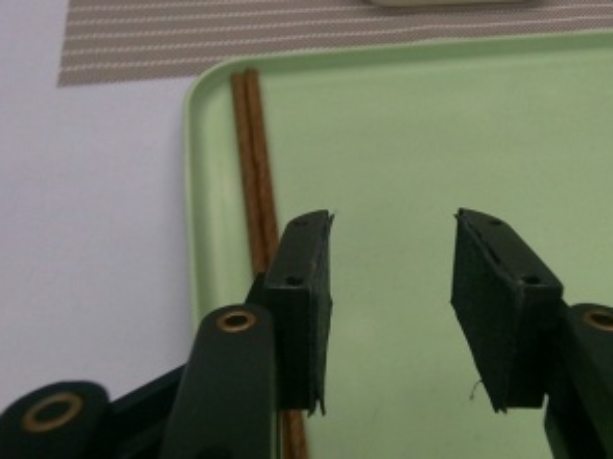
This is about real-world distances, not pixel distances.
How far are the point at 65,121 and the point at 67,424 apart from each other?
0.215 m

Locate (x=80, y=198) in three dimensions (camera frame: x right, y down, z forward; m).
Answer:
(-0.102, -0.014, 0.214)

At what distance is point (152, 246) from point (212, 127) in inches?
2.66

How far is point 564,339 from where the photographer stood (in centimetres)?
6.7

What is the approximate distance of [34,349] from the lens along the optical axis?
18.0 cm

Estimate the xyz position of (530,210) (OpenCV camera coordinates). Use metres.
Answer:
(0.109, -0.009, 0.209)

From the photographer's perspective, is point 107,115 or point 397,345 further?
point 107,115

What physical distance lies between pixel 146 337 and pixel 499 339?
14.3cm

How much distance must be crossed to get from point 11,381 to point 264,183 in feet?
0.401

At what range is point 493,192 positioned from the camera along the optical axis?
215 mm

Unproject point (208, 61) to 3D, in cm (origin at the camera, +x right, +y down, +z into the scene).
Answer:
(-5.5, -9.5, 25.9)

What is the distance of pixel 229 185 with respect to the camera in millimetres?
214

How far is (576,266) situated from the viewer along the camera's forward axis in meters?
0.195

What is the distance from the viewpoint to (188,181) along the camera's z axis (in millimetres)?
202

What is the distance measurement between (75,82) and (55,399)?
0.231 meters

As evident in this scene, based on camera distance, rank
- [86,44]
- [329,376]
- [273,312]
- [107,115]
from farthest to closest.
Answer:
[86,44] → [107,115] → [329,376] → [273,312]

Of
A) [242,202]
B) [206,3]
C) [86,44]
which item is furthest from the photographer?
[206,3]

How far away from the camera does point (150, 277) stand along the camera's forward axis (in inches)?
7.63

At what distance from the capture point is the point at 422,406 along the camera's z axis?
0.549 ft

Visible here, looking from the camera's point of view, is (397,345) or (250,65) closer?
(397,345)

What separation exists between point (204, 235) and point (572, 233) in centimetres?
17.0

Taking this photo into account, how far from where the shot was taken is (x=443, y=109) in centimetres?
24.1
